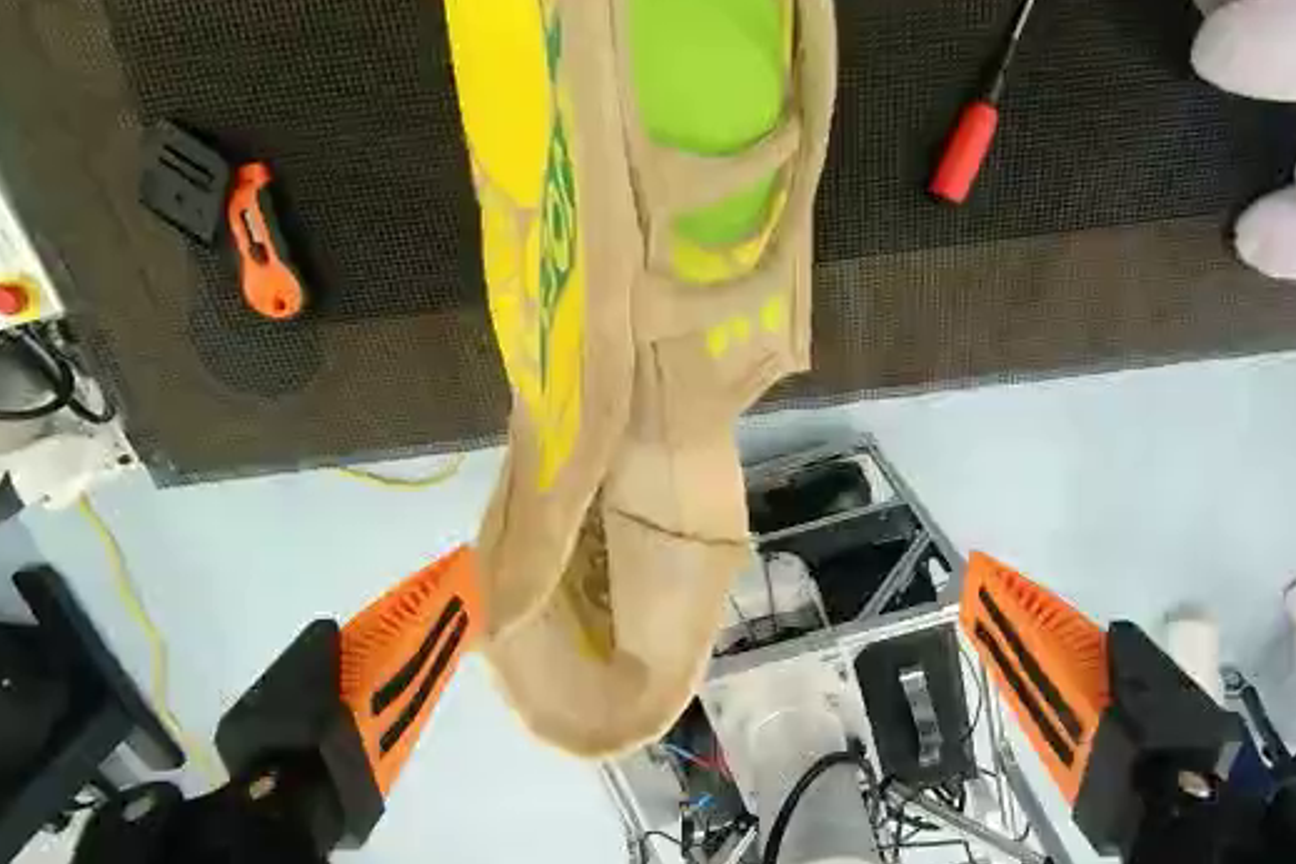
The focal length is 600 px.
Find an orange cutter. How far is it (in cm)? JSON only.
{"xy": [265, 245], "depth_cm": 41.0}
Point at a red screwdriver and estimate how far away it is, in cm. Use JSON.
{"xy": [970, 148], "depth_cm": 41.0}
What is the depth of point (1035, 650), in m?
0.138
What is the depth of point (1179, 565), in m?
1.401
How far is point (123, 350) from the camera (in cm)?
44.5
